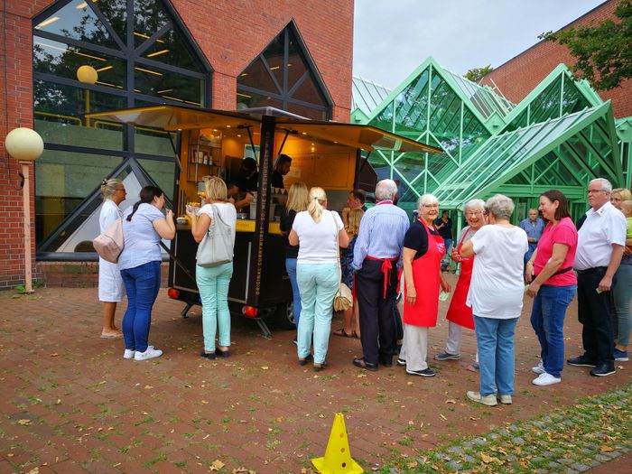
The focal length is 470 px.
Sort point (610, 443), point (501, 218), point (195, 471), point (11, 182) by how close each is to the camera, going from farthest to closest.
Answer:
point (11, 182) → point (501, 218) → point (610, 443) → point (195, 471)

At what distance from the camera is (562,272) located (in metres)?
4.61

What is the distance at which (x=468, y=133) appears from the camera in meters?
19.0

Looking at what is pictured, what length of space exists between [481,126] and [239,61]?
38.7 ft

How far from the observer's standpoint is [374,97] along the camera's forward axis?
21.0 meters

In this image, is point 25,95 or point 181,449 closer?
point 181,449

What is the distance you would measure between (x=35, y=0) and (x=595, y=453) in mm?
10123

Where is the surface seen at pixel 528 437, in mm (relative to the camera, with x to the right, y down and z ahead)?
(1632, 1538, 3609)

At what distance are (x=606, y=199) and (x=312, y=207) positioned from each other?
3139 millimetres

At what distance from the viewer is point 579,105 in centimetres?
2036

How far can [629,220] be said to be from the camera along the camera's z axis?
17.9 ft

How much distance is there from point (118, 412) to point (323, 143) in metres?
5.43

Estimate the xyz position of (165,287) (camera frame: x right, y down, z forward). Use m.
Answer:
(-3.00, 1.01, 9.40)

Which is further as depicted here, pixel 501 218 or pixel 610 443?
pixel 501 218

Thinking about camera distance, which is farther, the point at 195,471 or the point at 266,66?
the point at 266,66

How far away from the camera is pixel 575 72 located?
1284cm

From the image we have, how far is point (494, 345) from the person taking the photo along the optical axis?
4.21 meters

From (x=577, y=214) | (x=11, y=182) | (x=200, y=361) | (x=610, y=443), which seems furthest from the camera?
(x=577, y=214)

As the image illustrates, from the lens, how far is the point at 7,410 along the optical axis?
3756 millimetres

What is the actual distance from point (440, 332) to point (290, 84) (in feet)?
26.2

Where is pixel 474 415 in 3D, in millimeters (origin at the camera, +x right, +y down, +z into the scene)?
(1337, 1509, 3969)

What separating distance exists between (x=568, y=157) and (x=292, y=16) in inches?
374

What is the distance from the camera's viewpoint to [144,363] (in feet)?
16.3
